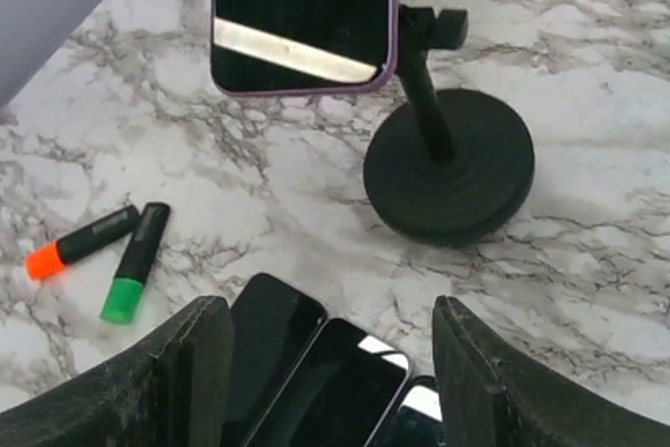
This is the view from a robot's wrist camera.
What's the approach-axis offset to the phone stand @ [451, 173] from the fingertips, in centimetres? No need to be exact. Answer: Approx. 21 centimetres.
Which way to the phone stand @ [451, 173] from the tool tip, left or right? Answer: Right.
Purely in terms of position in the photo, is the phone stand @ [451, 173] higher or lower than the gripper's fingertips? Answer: Higher.
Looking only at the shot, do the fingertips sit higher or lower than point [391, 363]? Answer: Higher.
